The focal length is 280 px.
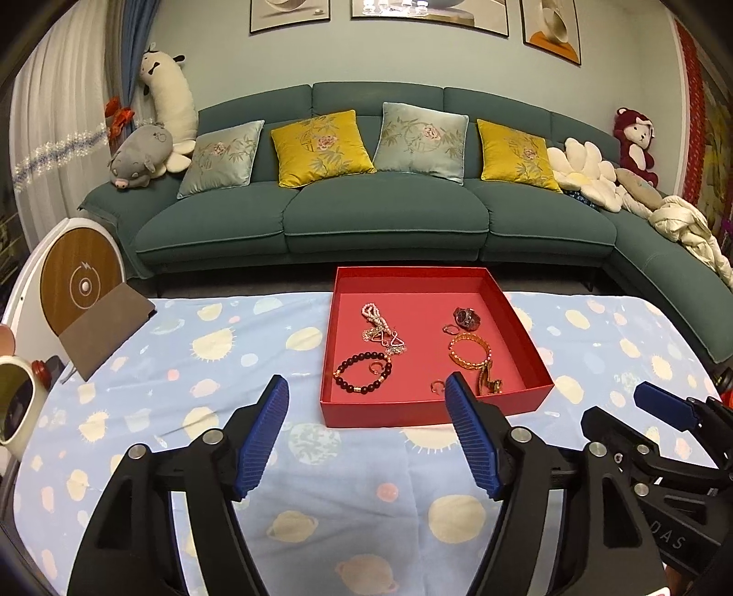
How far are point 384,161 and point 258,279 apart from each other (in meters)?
0.790

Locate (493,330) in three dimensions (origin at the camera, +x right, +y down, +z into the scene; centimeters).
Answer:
(18.1, 3.2, 38.5)

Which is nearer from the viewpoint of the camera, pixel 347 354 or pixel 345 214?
pixel 347 354

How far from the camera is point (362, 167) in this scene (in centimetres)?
113.4

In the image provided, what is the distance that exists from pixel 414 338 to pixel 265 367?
198 millimetres

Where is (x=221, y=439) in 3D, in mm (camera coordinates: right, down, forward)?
(-42, 37, 67)

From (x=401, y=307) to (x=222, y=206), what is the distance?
2.886 feet

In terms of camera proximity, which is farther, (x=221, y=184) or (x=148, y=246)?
(x=221, y=184)

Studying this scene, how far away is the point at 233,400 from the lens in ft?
0.955

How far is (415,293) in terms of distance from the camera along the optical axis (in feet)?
1.494

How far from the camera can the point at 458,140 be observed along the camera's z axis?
3.620 ft

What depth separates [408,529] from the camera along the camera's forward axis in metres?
0.187

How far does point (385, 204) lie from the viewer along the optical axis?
0.901 m

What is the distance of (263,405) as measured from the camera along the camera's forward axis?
0.086 meters

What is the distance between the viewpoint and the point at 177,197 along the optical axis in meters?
1.108

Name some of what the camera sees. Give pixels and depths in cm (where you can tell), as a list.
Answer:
- white mug (14, 404)
- gold bangle (470, 351)
- dark brooch (466, 317): 38.5 cm
- red tray (422, 413): 25.4 cm
- pearl necklace (377, 321)
- dark bead bracelet (362, 372)

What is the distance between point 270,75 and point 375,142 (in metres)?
0.814

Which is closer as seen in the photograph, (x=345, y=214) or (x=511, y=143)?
(x=345, y=214)
